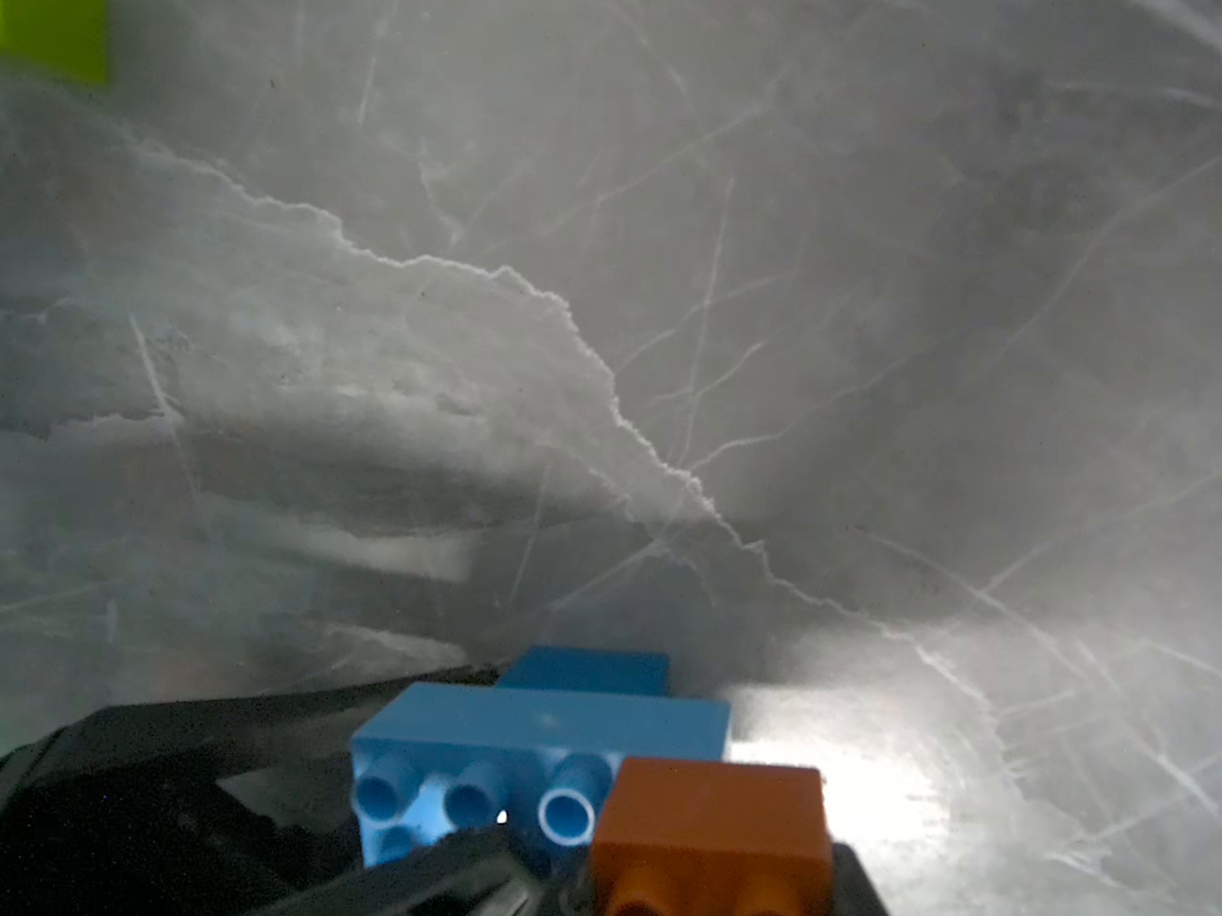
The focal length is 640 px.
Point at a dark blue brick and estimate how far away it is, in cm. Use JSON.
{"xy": [593, 670], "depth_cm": 13.3}
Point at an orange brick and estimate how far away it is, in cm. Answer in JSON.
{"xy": [709, 910], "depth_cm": 8.1}
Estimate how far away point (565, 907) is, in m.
0.077
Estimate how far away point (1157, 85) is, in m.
0.104
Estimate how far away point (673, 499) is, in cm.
12.9
